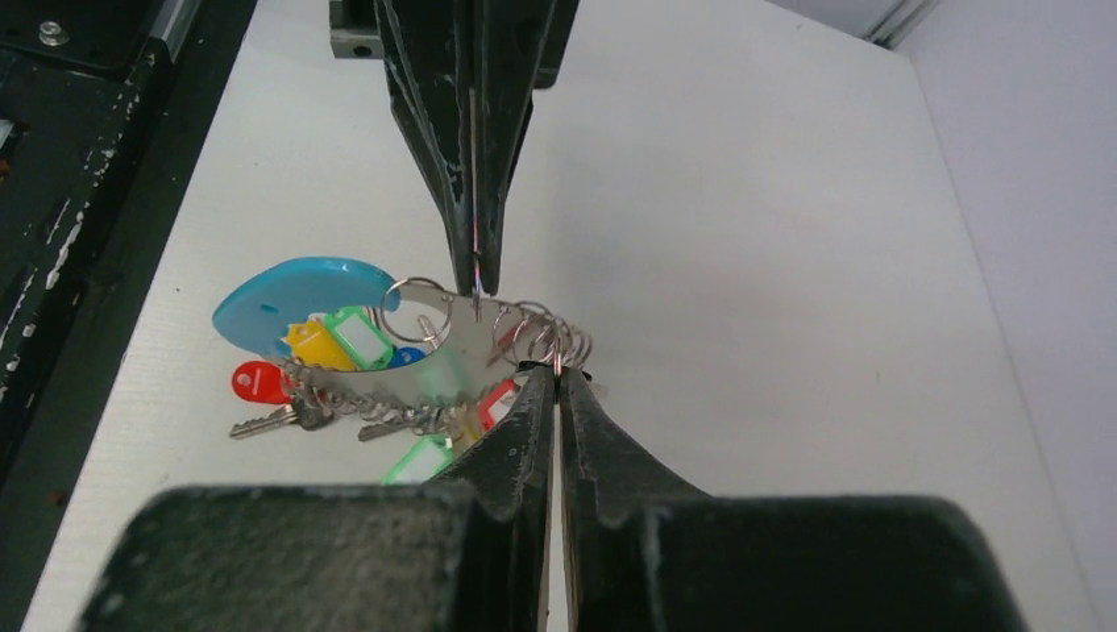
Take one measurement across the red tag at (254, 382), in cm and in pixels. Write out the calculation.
Real size ≈ 2.7 cm
Edge pixels: (232, 382), (282, 382)
Size in the image = 282 − 232 = 50 px
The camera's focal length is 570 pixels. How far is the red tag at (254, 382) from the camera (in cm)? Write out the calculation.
Distance = focal length × real size / size in the image = 570 × 2.7 / 50 = 30.8 cm
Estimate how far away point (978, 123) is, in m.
0.624
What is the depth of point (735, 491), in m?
0.385
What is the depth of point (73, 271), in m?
0.302
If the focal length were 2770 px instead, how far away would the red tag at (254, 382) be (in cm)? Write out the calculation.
Distance = focal length × real size / size in the image = 2770 × 2.7 / 50 = 149.6 cm
